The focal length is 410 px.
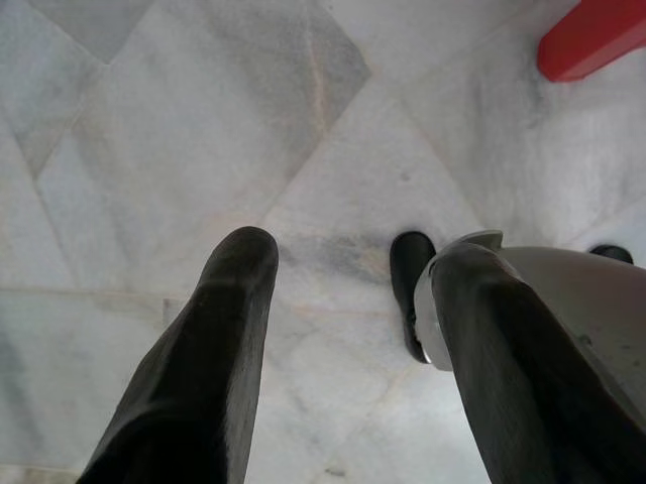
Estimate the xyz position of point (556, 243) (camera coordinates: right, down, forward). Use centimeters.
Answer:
(34.9, 0.2, 61.1)

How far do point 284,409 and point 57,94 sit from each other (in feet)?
2.049

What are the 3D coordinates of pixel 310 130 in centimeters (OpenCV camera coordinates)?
(-2.0, -16.9, 62.3)

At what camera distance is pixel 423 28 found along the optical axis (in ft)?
1.932

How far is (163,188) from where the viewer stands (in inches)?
25.83

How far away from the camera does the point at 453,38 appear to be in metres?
0.587

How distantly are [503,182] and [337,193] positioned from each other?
0.809 ft

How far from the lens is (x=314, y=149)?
0.626 metres

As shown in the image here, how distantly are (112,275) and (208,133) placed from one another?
0.286 metres

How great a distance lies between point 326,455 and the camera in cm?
67.9

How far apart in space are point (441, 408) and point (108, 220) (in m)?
0.620

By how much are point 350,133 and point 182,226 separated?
0.304 metres

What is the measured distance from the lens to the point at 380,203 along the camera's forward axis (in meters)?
0.628

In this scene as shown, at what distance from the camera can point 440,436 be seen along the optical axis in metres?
0.661

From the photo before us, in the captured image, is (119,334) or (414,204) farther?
(119,334)

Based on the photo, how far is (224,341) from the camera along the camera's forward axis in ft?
0.207

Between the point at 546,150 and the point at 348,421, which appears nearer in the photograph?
the point at 546,150

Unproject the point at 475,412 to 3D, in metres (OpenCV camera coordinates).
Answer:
(0.029, 0.033, 0.078)

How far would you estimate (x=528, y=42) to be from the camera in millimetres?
580

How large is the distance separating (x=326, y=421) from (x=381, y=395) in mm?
100

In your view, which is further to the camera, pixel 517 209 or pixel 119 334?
pixel 119 334
